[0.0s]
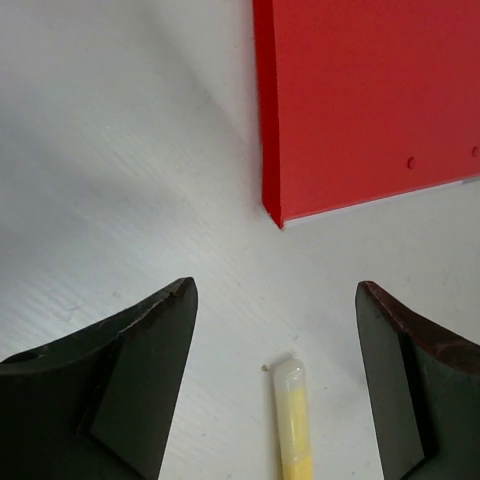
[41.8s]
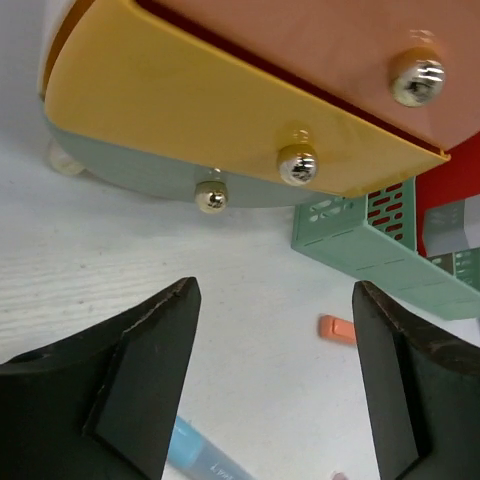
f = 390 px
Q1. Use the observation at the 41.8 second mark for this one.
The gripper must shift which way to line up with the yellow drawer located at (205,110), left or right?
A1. The lateral correction needed for the yellow drawer located at (205,110) is to the left.

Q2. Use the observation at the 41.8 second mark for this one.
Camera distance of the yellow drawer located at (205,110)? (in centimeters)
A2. In camera coordinates, the yellow drawer located at (205,110) has a depth of 17.4 cm.

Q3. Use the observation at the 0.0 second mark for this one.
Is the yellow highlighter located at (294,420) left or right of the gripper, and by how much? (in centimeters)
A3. Laterally, the yellow highlighter located at (294,420) lies away from the gripper tips by 1.0 cm right.

